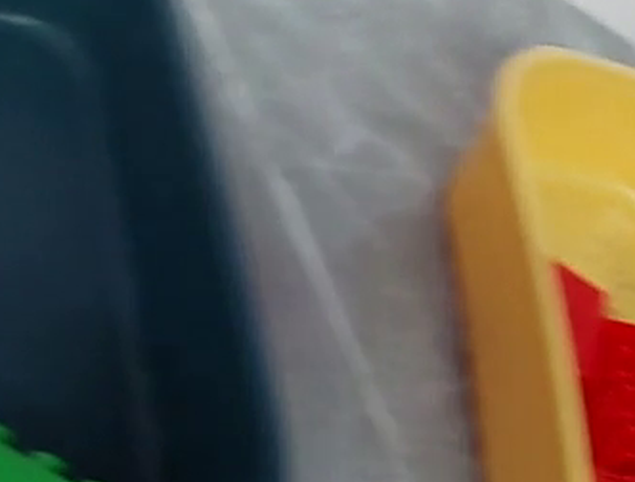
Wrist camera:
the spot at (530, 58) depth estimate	11.5 in
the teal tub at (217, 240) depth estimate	8.0 in
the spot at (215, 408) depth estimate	8.0 in
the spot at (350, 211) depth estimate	12.1 in
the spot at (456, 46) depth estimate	15.0 in
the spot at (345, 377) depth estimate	10.7 in
